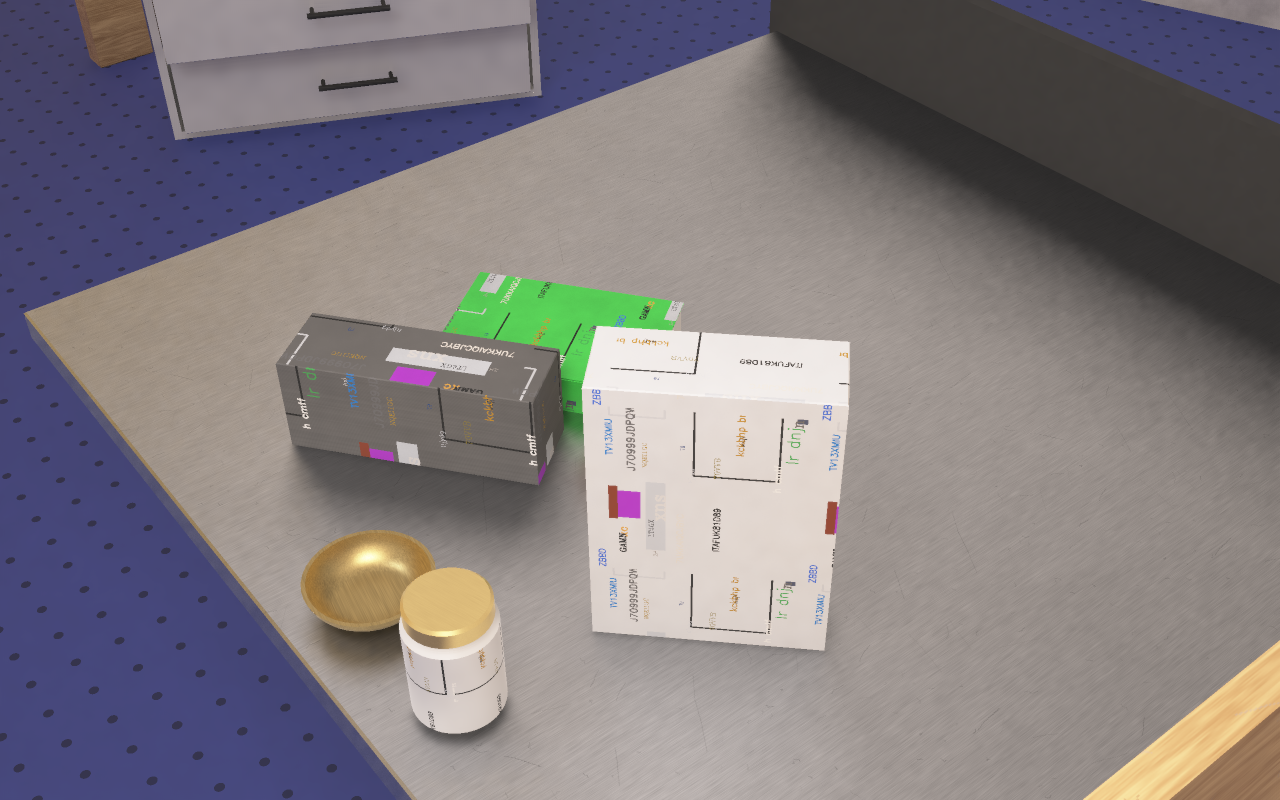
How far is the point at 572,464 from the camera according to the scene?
3.765 feet

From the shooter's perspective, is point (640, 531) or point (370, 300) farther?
point (370, 300)

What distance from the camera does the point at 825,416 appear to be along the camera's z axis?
34.32 inches

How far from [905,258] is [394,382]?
512 millimetres

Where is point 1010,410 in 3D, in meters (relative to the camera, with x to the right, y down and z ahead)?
(0.296, 0.008, 1.193)

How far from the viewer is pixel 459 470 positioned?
1.139 metres

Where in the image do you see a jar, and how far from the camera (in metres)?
(453,650), 0.898 metres

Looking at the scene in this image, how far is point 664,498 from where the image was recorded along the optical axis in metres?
0.928

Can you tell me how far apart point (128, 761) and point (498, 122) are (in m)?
1.544

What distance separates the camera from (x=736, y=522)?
36.76 inches

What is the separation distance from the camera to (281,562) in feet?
3.506

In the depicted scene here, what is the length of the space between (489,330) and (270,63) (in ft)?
5.776

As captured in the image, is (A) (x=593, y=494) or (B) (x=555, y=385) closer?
(A) (x=593, y=494)

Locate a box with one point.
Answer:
(713, 484)

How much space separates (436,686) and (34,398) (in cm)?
155.7

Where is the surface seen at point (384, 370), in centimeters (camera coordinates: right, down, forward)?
(-19.0, -2.2, 110.9)

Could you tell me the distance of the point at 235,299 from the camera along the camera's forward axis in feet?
4.341

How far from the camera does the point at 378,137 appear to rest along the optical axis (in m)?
2.854
